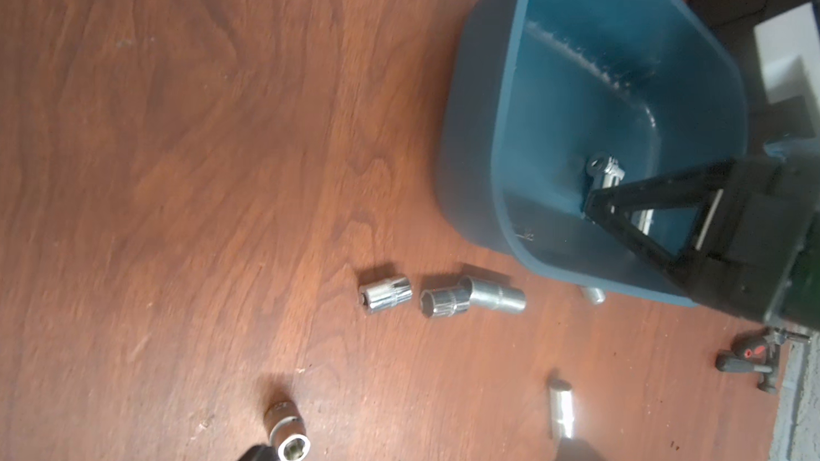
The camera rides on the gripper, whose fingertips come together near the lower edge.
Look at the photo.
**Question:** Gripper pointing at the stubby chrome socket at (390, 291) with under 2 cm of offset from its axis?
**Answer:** No.

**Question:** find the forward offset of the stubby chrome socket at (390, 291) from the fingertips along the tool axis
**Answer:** 10.1 cm.

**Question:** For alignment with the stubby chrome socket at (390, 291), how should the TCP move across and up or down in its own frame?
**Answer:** 1.7 cm left and 2.5 cm down.

